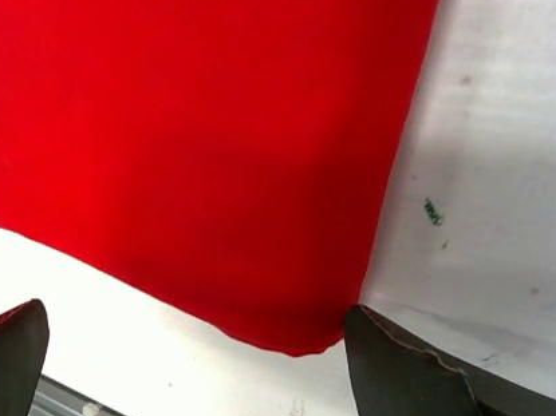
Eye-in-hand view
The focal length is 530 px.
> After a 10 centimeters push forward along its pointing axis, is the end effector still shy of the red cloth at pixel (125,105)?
no
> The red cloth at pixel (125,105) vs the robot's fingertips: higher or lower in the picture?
higher
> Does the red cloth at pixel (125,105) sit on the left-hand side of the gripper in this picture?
yes
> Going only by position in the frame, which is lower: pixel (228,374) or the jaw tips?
pixel (228,374)
